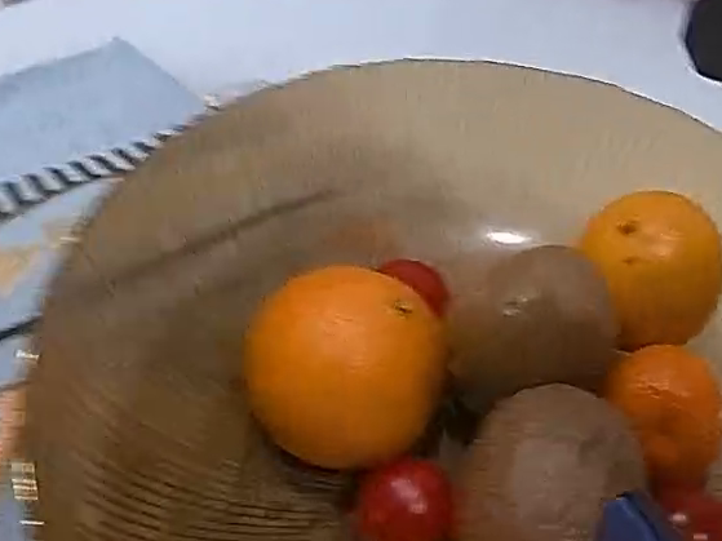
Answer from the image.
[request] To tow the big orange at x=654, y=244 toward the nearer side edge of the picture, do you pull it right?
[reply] Yes.
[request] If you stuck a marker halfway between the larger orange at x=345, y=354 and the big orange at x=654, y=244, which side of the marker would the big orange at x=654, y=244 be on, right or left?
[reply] Right.
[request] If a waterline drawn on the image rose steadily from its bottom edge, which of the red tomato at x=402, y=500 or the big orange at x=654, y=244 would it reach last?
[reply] The big orange.
